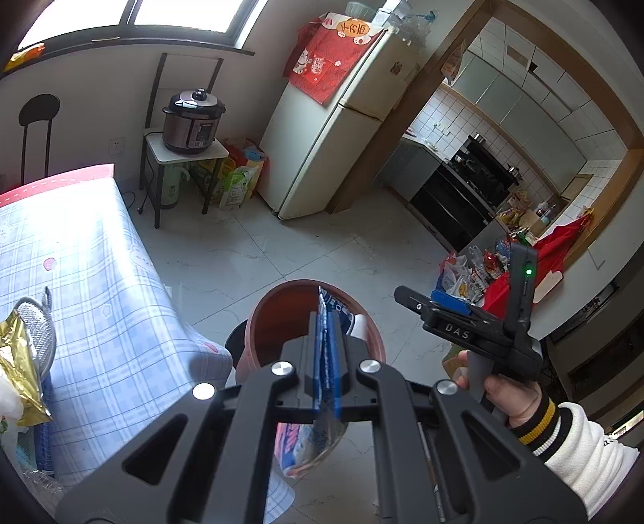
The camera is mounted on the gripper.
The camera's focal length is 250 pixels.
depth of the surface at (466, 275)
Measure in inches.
Approximately 79.9 inches.
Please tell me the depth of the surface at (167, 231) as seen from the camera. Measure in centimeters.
The depth is 114.9 centimeters.
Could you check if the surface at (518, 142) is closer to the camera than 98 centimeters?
No.
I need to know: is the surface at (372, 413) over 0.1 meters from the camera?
No.
